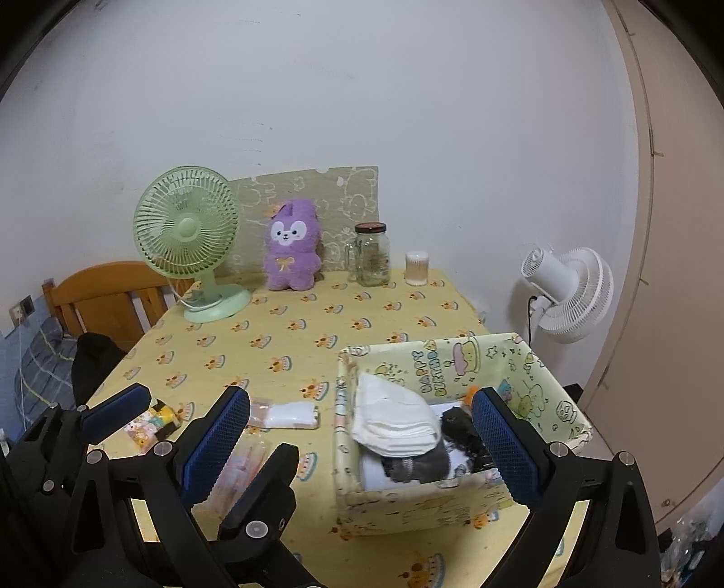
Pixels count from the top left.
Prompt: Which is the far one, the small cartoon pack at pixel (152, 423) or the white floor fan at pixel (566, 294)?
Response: white floor fan

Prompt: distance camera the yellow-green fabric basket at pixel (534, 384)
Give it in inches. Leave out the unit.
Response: 8.9

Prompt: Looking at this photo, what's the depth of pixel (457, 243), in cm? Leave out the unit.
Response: 73.8

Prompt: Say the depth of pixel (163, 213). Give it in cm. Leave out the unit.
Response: 38.7

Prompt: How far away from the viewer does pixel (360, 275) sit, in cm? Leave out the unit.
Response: 65.1

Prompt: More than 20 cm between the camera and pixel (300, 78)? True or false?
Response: True

